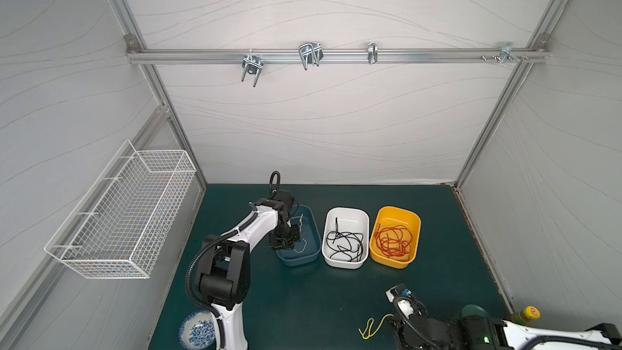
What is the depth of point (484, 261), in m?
0.99
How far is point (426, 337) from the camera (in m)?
0.48
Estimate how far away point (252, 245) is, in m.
0.58
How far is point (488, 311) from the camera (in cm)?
76.2
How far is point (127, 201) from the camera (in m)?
0.73
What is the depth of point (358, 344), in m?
0.81
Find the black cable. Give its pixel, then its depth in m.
(349, 245), 1.029 m
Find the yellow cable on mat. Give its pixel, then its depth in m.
(375, 319), 0.699 m
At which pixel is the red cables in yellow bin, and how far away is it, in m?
(395, 240), 1.044 m
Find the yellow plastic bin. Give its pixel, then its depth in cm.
(394, 240), 104.5 cm
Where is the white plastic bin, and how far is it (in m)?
(346, 231), 1.064 m
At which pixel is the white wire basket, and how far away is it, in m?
(119, 234), 0.680 m
